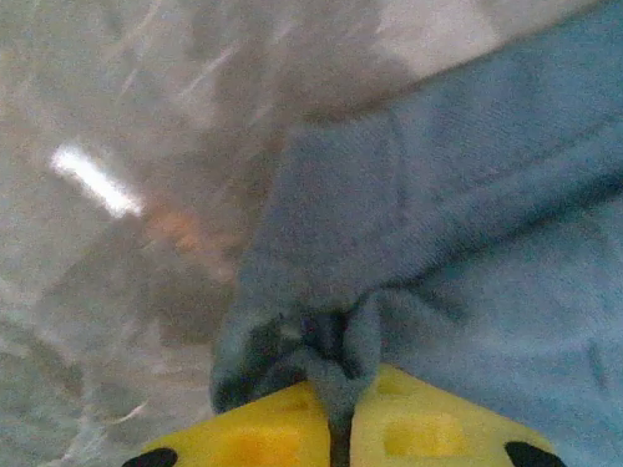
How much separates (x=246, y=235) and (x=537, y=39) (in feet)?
0.20

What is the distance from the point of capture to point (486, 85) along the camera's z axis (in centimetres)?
7.9

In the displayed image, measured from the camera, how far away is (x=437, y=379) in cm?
9.2

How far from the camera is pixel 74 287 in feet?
0.30

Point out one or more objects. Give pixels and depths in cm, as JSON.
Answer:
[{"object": "slate-blue t-shirt", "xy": [540, 283], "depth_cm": 8.7}]

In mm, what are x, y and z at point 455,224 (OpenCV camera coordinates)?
(26, -2, 86)

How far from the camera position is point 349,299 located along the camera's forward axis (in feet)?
0.29

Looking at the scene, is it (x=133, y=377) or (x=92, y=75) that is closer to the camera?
(x=92, y=75)

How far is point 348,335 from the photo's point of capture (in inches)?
3.35

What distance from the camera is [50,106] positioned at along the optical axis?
7.9 centimetres

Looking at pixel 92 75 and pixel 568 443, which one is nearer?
pixel 92 75

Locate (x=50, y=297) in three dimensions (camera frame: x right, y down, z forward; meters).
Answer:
(-0.047, 0.011, 0.091)

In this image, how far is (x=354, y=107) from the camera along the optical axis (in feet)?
0.27

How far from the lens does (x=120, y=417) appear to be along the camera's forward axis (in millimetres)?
102

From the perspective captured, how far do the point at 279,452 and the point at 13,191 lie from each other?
6.1 centimetres

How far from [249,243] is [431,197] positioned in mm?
33

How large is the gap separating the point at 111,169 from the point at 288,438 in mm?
51
